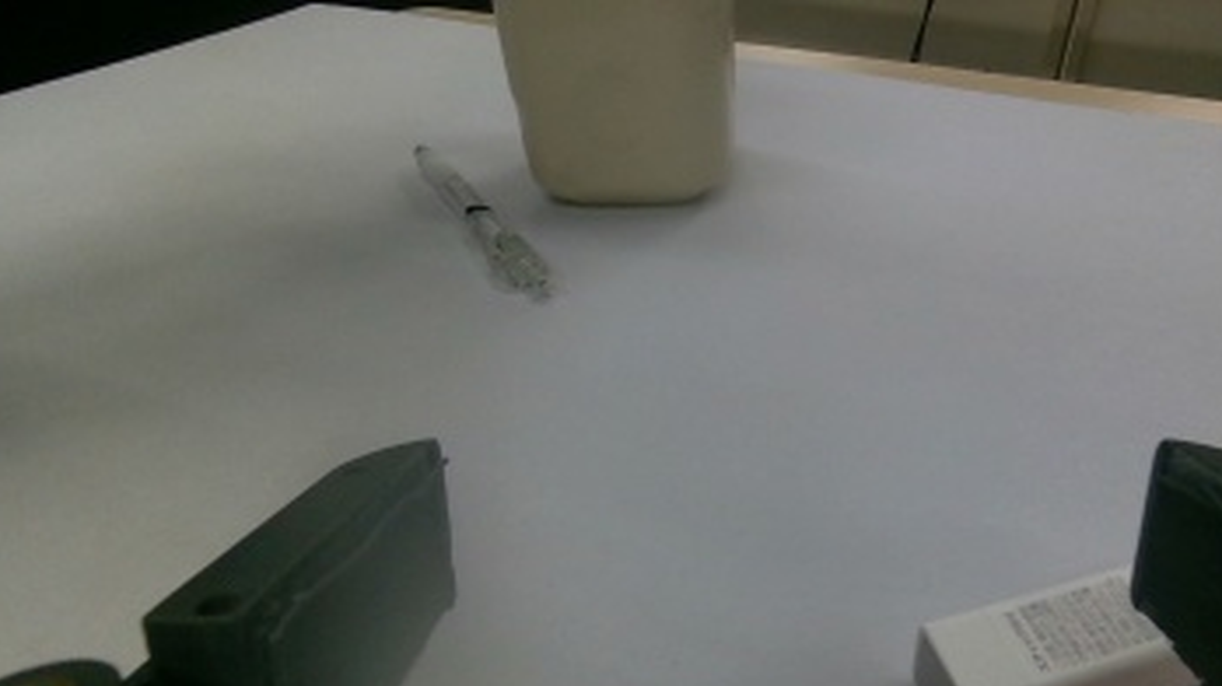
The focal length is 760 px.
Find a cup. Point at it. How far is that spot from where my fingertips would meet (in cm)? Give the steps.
Where the fingertips would meet: at (784, 463), depth ≈ 11.2 cm
Cup: at (621, 106), depth ≈ 27.6 cm
Ahead = object depth − fingertip depth = 27.6 − 11.2 = 16.4 cm
Right of the fingertips ≈ -4.6 cm
Down from the fingertips ≈ -12.0 cm
Distance = √(ahead² + right² + down²) = √(16.4² + (-4.6)² + (-12.0)²) = 20.8 cm
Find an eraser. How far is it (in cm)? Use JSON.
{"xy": [1048, 659], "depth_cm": 12.8}
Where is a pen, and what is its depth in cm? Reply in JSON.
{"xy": [481, 218], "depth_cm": 29.1}
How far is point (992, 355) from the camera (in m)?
0.226
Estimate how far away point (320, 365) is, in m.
0.233
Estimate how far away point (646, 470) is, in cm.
19.4
